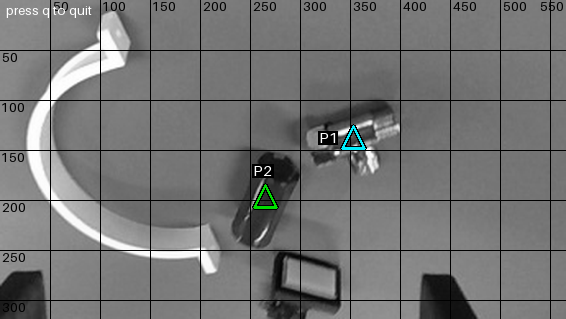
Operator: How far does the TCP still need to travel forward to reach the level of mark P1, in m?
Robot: 0.232 m
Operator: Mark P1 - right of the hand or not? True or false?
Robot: true
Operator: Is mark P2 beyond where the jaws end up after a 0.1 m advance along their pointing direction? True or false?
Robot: true
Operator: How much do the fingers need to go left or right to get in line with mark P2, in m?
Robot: right: 0.005 m
